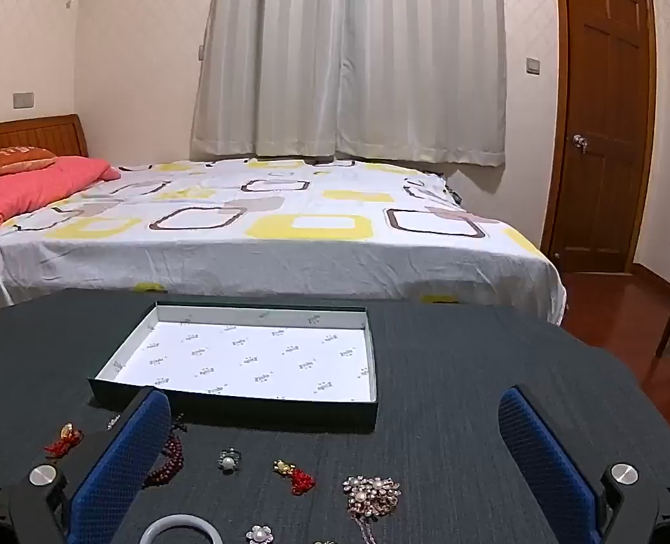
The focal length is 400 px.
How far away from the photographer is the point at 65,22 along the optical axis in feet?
5.545

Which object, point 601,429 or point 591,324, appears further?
point 591,324

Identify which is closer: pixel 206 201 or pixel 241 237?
pixel 241 237

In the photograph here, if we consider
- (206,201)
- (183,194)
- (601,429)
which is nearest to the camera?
(601,429)

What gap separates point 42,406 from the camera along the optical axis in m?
0.376

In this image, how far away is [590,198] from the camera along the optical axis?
81.67 inches

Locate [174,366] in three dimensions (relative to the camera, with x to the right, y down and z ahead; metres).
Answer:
(-0.211, 0.122, 0.482)

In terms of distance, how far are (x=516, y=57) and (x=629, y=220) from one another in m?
1.317

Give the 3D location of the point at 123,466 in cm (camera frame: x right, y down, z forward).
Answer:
(-4.9, 4.5, 7.5)

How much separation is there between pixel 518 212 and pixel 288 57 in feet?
5.100

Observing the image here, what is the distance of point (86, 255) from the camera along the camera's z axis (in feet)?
2.537

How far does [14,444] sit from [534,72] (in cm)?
252.8

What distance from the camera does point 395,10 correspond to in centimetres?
172.5

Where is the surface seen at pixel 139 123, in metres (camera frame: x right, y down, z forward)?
(-1.163, -0.889, 2.060)

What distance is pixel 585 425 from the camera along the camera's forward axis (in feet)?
1.229

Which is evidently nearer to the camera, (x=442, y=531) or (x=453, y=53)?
(x=442, y=531)

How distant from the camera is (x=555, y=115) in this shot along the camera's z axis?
193.8cm

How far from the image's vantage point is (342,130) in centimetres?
200.5

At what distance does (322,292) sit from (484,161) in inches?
64.42

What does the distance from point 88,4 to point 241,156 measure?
1.554 metres

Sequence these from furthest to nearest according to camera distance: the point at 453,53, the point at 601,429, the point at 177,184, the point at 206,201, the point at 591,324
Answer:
the point at 453,53, the point at 591,324, the point at 177,184, the point at 206,201, the point at 601,429

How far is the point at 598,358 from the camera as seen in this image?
0.504 metres

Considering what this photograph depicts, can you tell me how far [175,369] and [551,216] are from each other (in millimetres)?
2292
